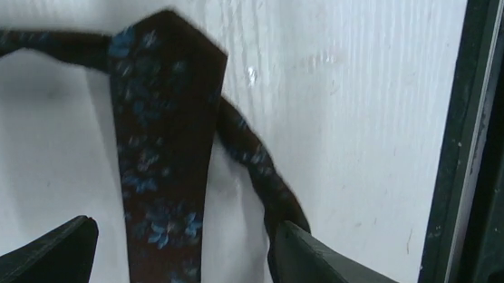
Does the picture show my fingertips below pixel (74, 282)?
No
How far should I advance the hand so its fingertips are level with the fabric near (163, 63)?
3.6 centimetres
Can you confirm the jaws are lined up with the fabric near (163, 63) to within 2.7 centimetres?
No
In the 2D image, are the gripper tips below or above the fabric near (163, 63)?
Below
